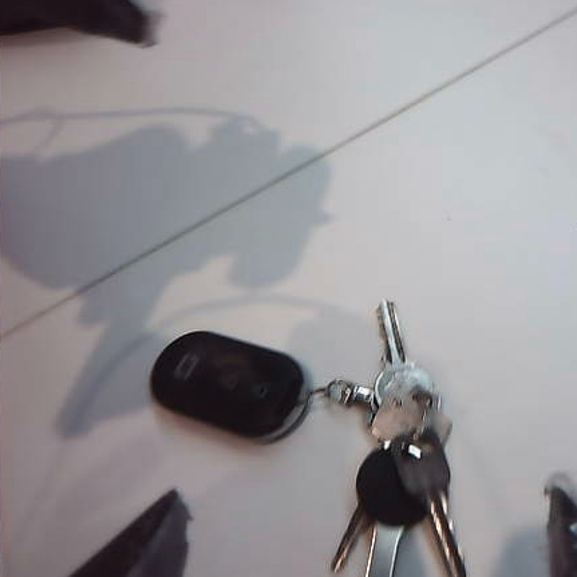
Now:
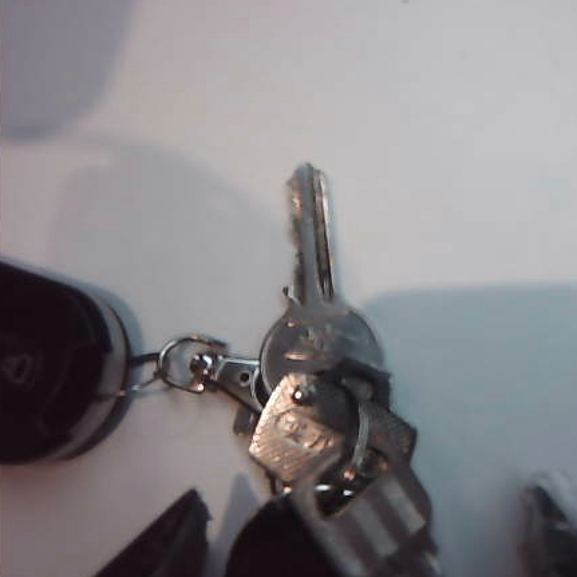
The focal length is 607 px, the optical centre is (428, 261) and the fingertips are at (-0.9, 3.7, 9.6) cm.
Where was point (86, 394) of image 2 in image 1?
[293, 401]
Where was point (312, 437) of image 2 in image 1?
[400, 422]
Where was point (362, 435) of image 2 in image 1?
[423, 421]
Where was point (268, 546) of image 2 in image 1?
[379, 468]
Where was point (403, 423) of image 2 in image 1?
[445, 417]
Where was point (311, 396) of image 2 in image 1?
[400, 403]
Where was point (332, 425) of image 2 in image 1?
[410, 417]
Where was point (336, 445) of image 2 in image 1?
[411, 427]
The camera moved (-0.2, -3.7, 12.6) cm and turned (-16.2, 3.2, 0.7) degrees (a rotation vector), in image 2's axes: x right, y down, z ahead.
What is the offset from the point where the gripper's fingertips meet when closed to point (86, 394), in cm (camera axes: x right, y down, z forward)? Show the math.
Same point in image 1: (293, 401)
Lens distortion: small
Without the rotation = (293, 401) rotated by (16.2, -3.2, -0.7) degrees = (261, 229)
Disparity in x = 261 - 86 = 175 px
Pixels from centre = 261 - 428 = -167 px
Depth = (focal length * move right - pixels from centre * move ahead) / disparity = (607 * (-0.2) - (-167) * 12.6) / 175 = (-121.4 - (-2104.2)) / 175 = 1982.8 / 175 = 11.3 cm
Right of the camera = (x - centre x) * depth / focal length = (86 - 428) * 11.3 / 607 = -6.4 cm
Down from the camera = (y - centre y) * depth / focal length = (394 - 261) * 11.3 / 607 = 2.5 cm
Offset = (right, down, depth) - fingertips = (-6.4, 2.5, 11.3) - (-0.9, 3.7, 9.6) = (-5.5, -1.2, 1.7) cm
Would the fingertips close on that exact spot? no
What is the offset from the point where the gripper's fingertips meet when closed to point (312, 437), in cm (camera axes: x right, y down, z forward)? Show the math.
Same point in image 1: (400, 422)
Lens distortion: small
Without the rotation = (400, 422) rotated by (16.2, -3.2, -0.7) degrees = (368, 248)
Disparity in y = 248 - 437 = -189 px
Pixels from centre = 248 - 261 = -13 px
Depth = (focal length * move down - pixels from centre * move ahead) / disparity = (607 * (-3.7) - (-13) * 12.6) / (-189) = (-2245.9 - (-163.8)) / (-189) = -2082.1 / (-189) = 11.0 cm
Right of the camera = (x - centre x) * depth / focal length = (312 - 428) * 11.0 / 607 = -2.1 cm
Down from the camera = (y - centre y) * depth / focal length = (437 - 261) * 11.0 / 607 = 3.2 cm
Offset = (right, down, depth) - fingertips = (-2.1, 3.2, 11.0) - (-0.9, 3.7, 9.6) = (-1.2, -0.5, 1.4) cm
Would the fingertips close on that exact spot? no
